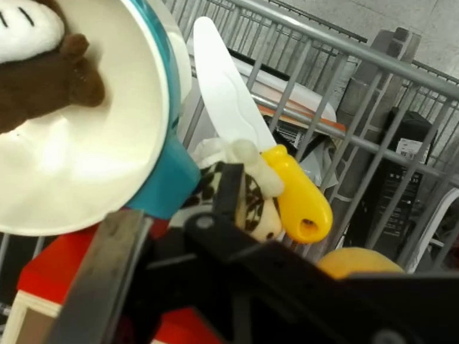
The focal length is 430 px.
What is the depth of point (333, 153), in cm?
61.8
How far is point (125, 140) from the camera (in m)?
0.230
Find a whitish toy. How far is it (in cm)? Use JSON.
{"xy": [261, 171], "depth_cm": 21.6}
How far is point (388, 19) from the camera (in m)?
0.924
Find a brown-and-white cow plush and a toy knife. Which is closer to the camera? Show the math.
Brown-and-white cow plush: at (25, 52), depth ≈ 19.2 cm
Toy knife: at (228, 88), depth ≈ 22.8 cm
Comparison: 19.2 < 22.8
Closer to the camera: brown-and-white cow plush
